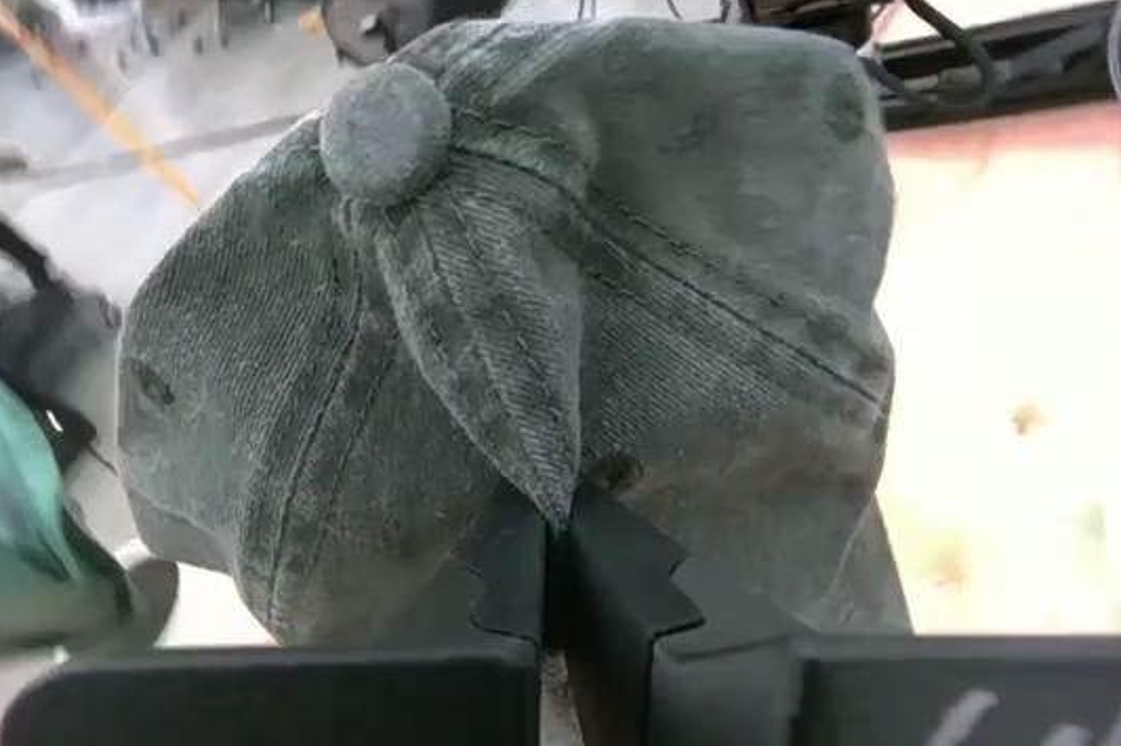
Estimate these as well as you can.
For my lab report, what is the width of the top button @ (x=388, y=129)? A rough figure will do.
2 cm
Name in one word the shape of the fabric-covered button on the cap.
Round
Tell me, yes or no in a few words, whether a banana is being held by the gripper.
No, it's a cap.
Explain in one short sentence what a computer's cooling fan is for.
It moves air through the computer to keep its parts from overheating.
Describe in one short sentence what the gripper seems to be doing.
The gripper is holding a gray-green cap by a pinched fold of its fabric.
